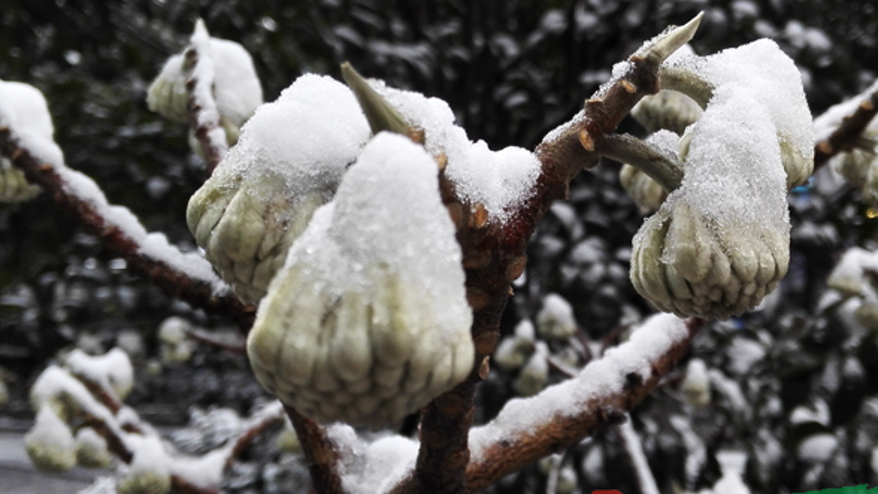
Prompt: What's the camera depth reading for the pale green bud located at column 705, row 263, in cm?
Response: 14.4cm.

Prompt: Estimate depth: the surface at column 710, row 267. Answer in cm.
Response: 14.4cm.

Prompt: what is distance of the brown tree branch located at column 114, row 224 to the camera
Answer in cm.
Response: 21.7cm.

